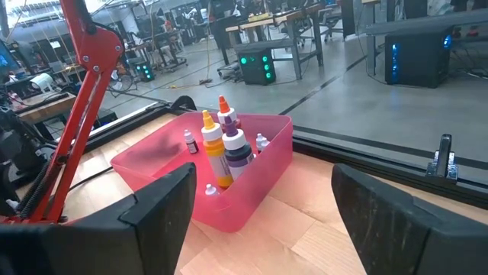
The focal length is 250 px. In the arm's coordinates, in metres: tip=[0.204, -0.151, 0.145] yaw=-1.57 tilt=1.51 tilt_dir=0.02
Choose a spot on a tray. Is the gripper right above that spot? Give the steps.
Tray: pixel (245, 200)
Going straight down, the gripper lands: below the picture
Error right in the picture: about -0.044 m
Error up in the picture: about 0.156 m
Picture right, in the arm's axes = (cos(yaw), sin(yaw)) = (cos(-1.57), sin(-1.57)) = (0.001, -1.000)
Picture up, in the arm's axes = (-sin(yaw), cos(yaw)) = (1.000, 0.001)
Move = error right * picture right + error up * picture up = -0.044 * (0.001, -1.000) + 0.156 * (1.000, 0.001) = (0.156, 0.044) m
New position = tip + move = (0.204, -0.151) + (0.156, 0.044) = (0.360, -0.107) m
Distance to move = sqrt(0.156^2 + 0.044^2) = 0.162 m
Lined up (within 0.02 m)? 0.162 >= 0.02, so no
